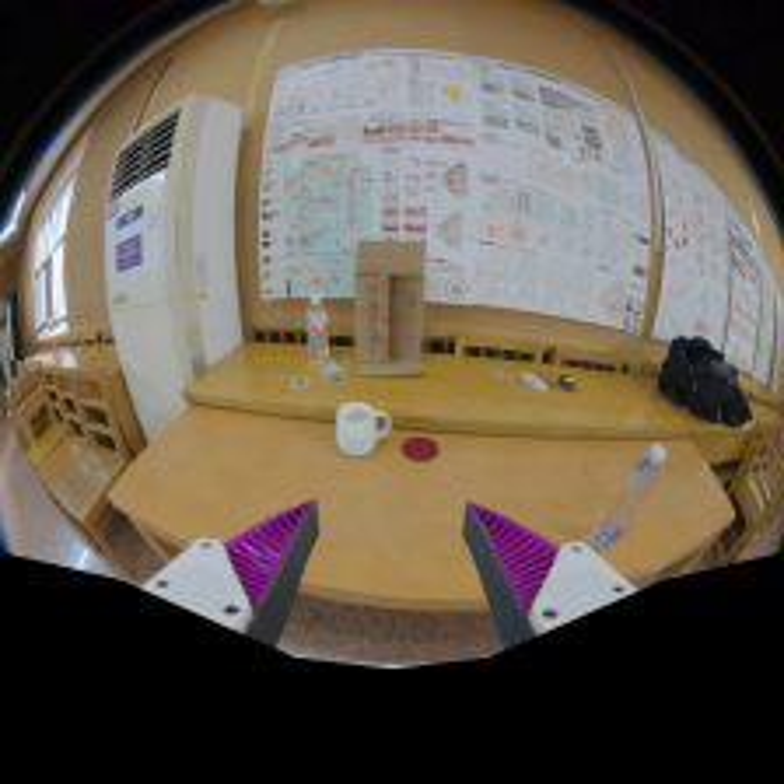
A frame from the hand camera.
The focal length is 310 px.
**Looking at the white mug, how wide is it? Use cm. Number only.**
11.2

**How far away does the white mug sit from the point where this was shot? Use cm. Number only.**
63.9

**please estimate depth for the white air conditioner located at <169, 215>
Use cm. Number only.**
62.8

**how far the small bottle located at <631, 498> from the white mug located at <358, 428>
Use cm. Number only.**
55.6

